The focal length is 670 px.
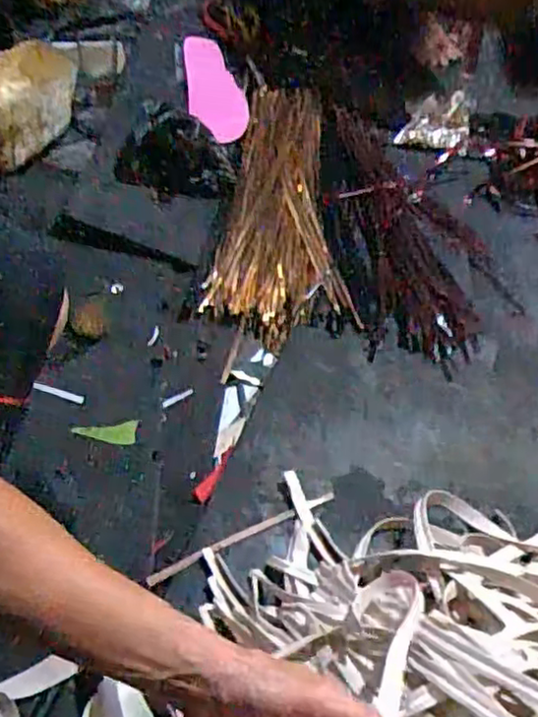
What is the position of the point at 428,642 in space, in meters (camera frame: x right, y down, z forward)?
(0.133, 0.238, 0.555)

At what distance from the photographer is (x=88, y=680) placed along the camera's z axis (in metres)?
0.615

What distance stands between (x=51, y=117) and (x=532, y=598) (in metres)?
0.910

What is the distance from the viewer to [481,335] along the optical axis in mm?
916

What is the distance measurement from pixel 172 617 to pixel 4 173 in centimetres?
82.0

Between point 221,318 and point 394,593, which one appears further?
point 221,318

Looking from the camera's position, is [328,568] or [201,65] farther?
[201,65]

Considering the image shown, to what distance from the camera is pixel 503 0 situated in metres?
1.097

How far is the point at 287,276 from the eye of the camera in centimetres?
94.0

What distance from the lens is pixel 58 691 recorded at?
61.1 centimetres

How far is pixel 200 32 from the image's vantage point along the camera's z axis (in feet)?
4.273

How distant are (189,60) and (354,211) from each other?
50.9cm

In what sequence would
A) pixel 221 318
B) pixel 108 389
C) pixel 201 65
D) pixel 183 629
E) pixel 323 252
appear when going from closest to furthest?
pixel 183 629
pixel 108 389
pixel 221 318
pixel 323 252
pixel 201 65

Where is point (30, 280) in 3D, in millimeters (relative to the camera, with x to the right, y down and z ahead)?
(-333, -109, 926)

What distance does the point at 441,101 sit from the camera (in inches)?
47.29

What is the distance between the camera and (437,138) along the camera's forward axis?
3.800 feet

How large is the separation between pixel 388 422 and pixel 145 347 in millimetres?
327

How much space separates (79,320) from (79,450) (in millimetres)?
190

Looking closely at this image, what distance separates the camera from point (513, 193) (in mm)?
1100

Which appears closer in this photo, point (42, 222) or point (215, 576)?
point (215, 576)

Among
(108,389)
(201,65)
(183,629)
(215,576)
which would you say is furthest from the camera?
(201,65)

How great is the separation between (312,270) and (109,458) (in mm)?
416

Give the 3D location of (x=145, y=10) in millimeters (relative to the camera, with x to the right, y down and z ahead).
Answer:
(-247, -690, 1341)
